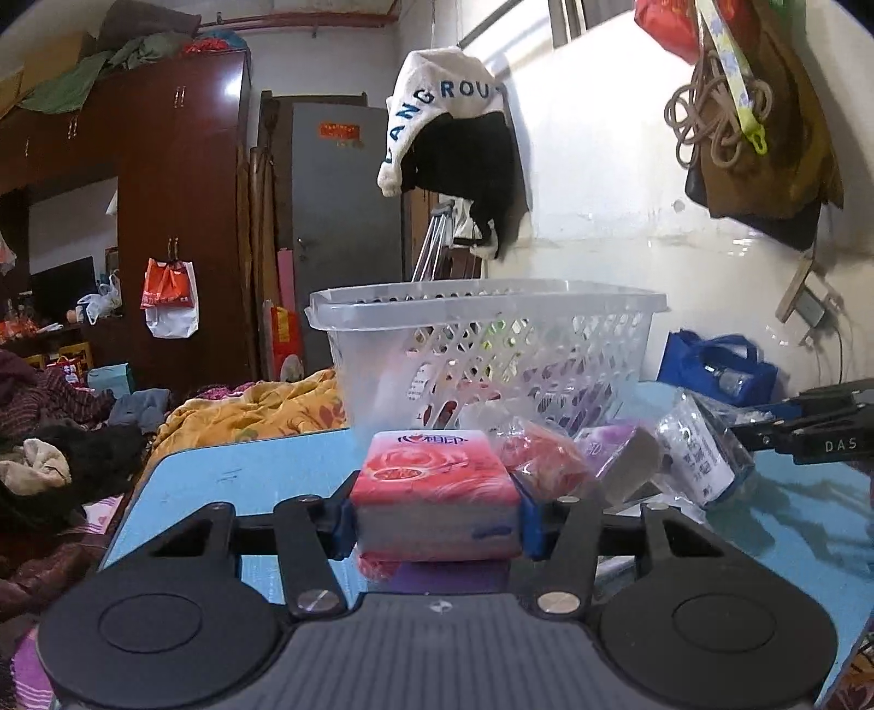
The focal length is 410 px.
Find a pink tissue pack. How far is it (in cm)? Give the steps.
Position in the image: (431, 486)
Opposite edges: (351, 499), (519, 492)
Apparent size = √((519 - 351)² + (499 - 492)²) = 168 px
Physical size ≈ 5.0 cm
Depth = focal length · physical size / apparent size = 410 · 5.0 / 168 = 12.2 cm
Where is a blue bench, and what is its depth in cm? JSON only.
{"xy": [218, 470], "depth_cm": 30.3}
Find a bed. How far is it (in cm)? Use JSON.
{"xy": [246, 415], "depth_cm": 104.8}
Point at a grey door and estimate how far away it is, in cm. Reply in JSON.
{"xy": [344, 230], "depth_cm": 250.9}
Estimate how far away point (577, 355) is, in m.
0.289
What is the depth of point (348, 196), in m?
2.450
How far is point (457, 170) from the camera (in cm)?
124.1
